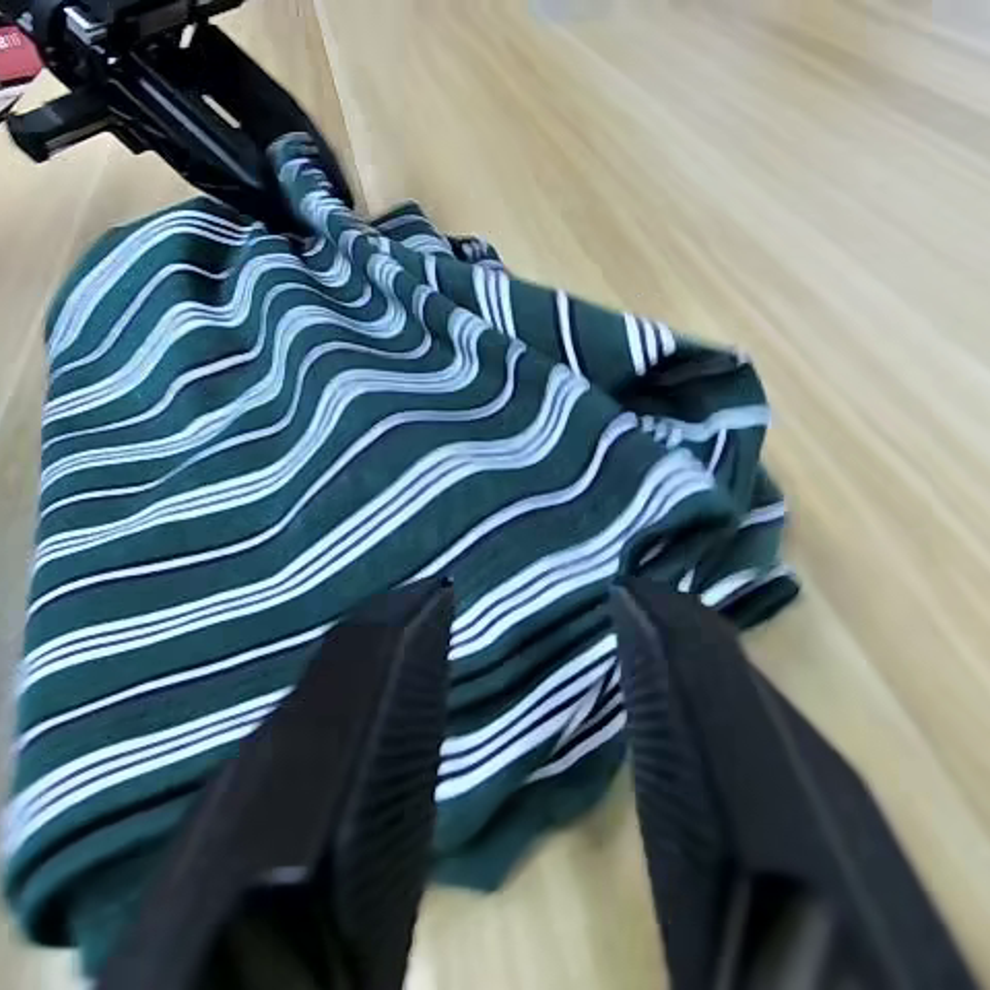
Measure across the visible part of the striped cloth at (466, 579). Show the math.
Real size ≈ 19.1 cm
Edges: (37, 541), (778, 608)
Size in the image = sqrt((778 - 37)^2 + (608 - 541)^2) = 744 px
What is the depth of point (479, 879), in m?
0.12
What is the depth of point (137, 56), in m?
0.21
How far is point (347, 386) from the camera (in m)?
0.18
